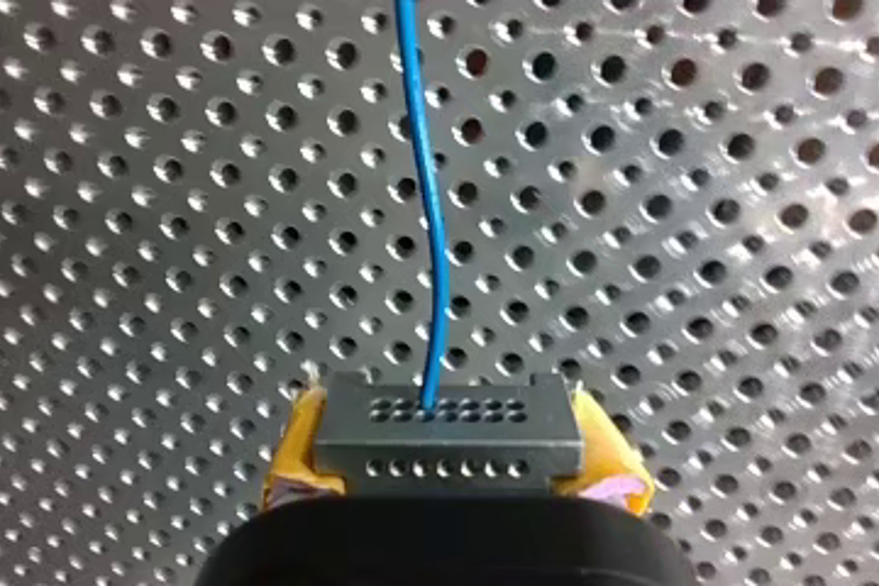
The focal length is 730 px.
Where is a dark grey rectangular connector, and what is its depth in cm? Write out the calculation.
Position in the image: (496, 443)
Edges: (318, 433), (579, 436)
Apparent size = √((579 − 318)² + (436 − 433)²) = 261 px
True size ≈ 4.0 cm
Distance from the camera = focal length × true size / apparent size = 730 × 4.0 / 261 = 11.2 cm
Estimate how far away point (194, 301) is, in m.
0.27
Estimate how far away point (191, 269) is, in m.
0.26
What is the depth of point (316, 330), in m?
0.27
